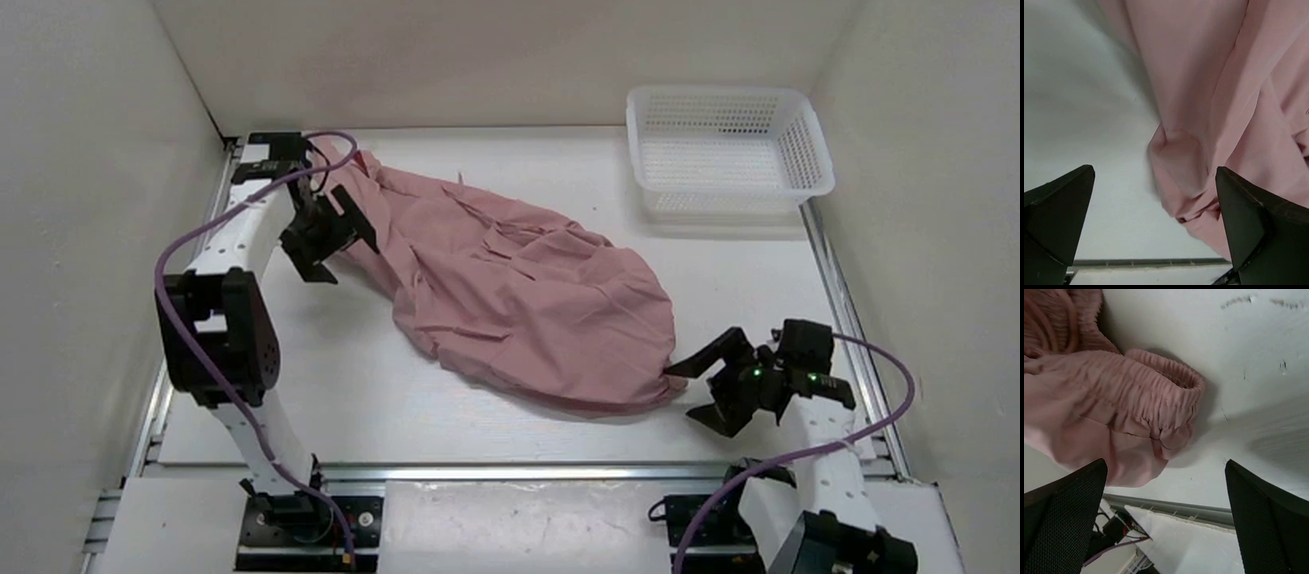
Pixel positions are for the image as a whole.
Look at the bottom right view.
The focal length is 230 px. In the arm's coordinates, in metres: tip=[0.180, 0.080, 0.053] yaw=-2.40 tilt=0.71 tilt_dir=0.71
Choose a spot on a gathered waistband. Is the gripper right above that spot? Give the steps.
Gathered waistband: pixel (1163, 402)
Spot straight below the gripper: (1189, 439)
Error right in the picture ≈ -0.016 m
Error up in the picture ≈ 0.030 m
Picture right, in the arm's axes = (cos(yaw), sin(yaw)) = (cos(-2.40), sin(-2.40)) = (-0.737, -0.675)
Picture up, in the arm's axes = (-sin(yaw), cos(yaw)) = (0.675, -0.737)
Move = error right × picture right + error up × picture up = -0.016 × (-0.737, -0.675) + 0.030 × (0.675, -0.737) = (0.032, -0.011) m
New position = tip + move = (0.180, 0.080) + (0.032, -0.011) = (0.212, 0.069) m
Distance to move = √(0.032² + (-0.011)²) = 0.034 m
Lined up (within 0.02 m)? 0.034 ≥ 0.02, so no
